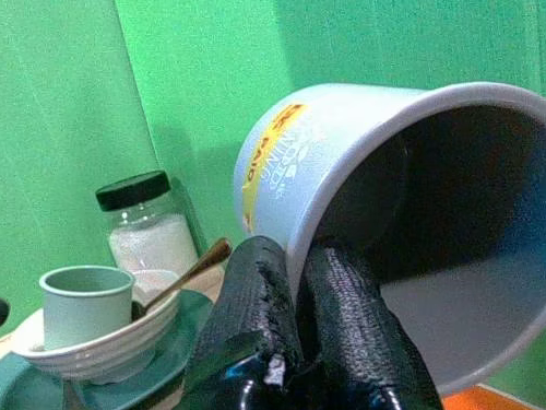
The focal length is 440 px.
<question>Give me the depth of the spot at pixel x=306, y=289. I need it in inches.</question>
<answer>3.5 inches, roughly.</answer>
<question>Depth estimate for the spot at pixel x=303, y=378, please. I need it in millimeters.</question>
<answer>The camera is 63 millimeters from the spot at pixel x=303, y=378.</answer>
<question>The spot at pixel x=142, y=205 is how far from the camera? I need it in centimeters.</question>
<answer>I'd estimate 55.7 centimeters.</answer>
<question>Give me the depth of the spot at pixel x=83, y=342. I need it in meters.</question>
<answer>Around 0.358 meters.</answer>
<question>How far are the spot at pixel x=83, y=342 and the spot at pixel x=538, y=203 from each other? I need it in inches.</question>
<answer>Roughly 13.8 inches.</answer>
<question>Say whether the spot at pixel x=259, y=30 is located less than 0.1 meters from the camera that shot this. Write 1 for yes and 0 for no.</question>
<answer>0</answer>
